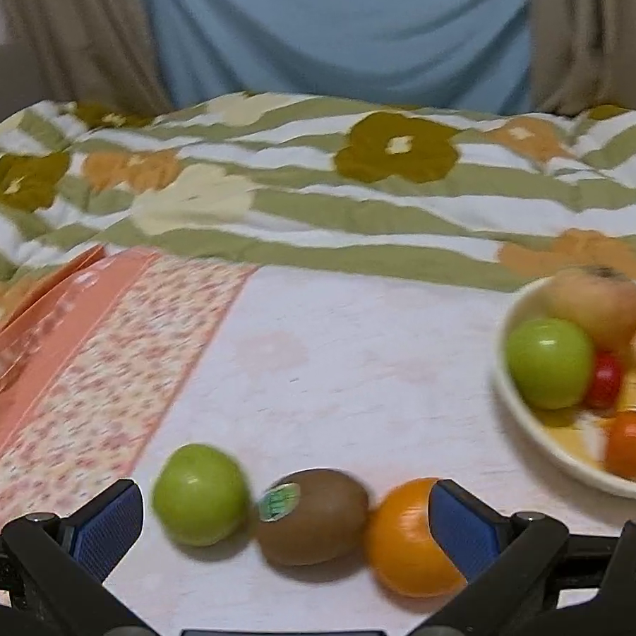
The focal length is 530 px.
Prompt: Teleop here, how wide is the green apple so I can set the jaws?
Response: ~52mm

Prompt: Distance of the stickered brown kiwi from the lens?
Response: ~237mm

